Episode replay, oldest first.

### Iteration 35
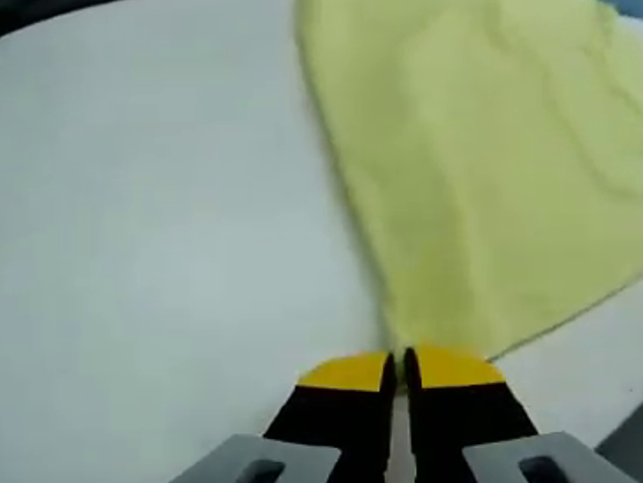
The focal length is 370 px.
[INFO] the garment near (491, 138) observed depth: 164 mm
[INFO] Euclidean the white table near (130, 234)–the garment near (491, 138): 169 mm
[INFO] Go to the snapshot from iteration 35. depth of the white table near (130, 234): 137 mm

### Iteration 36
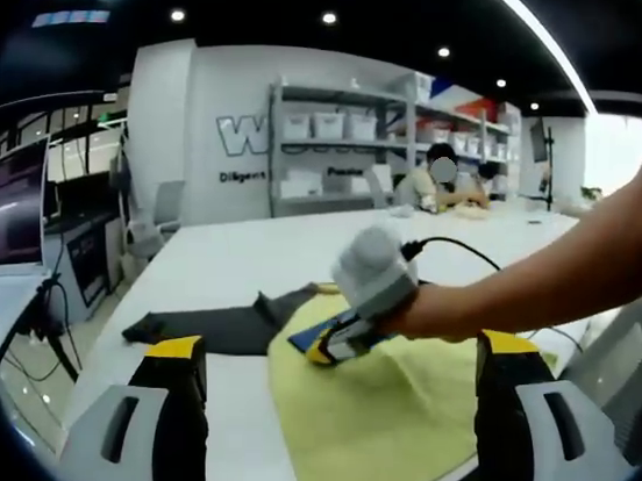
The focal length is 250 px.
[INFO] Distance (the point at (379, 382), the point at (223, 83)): 2989 mm
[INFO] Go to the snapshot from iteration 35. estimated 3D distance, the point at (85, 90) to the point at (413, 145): 173 mm
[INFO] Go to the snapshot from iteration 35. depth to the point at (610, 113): 190 mm
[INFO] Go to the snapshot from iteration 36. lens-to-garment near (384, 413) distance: 219 mm
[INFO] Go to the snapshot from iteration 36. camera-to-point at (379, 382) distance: 264 mm
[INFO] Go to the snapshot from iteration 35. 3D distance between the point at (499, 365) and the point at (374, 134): 114 mm
